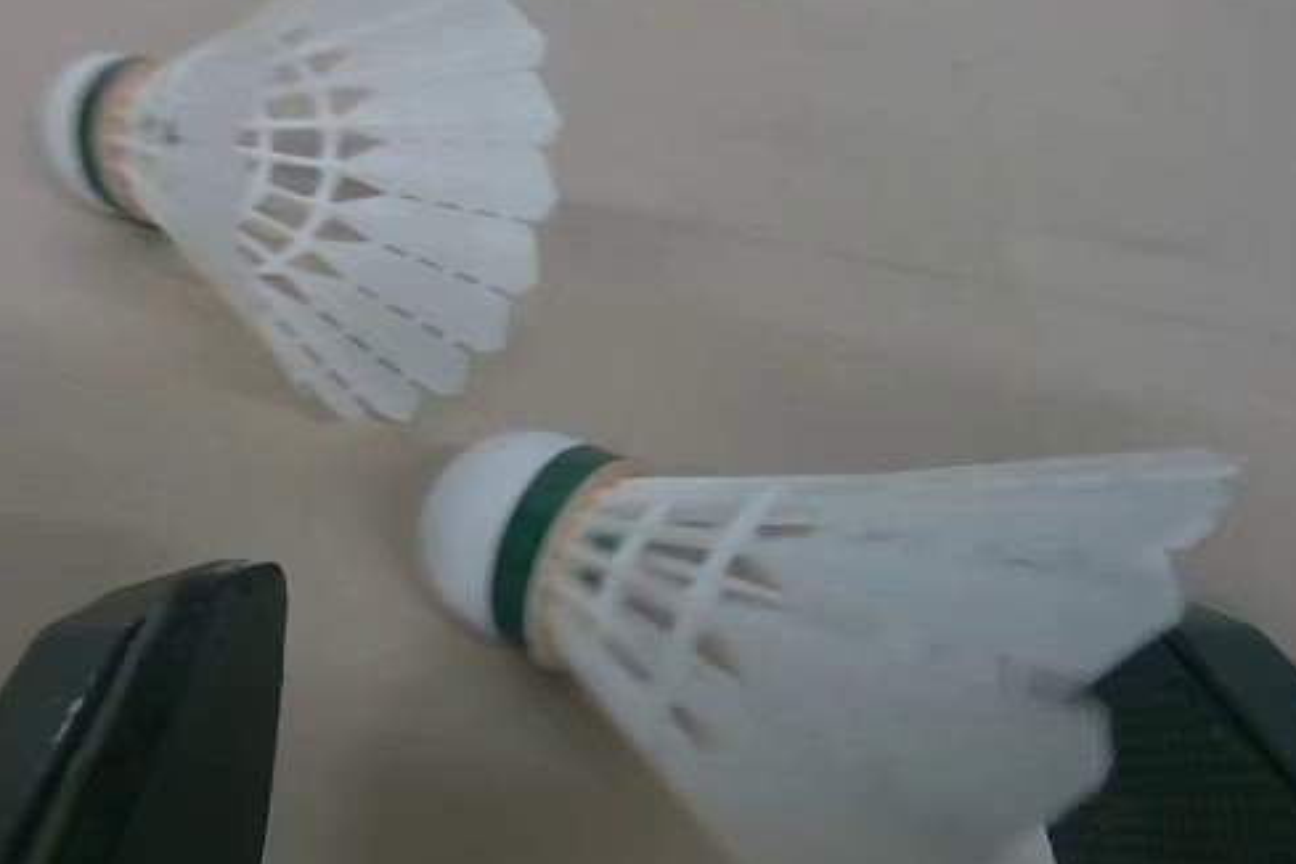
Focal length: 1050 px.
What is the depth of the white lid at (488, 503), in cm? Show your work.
Real size ≈ 2.1 cm
Opposite edges: (445, 604), (518, 434)
Size in the image = √((518 − 445)² + (604 − 434)²) = 185 px
Distance from the camera = focal length × real size ÷ size in the image = 1050 × 2.1 ÷ 185 = 11.9 cm
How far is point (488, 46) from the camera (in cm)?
15.6
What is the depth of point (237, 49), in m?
0.146
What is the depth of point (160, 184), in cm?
14.8
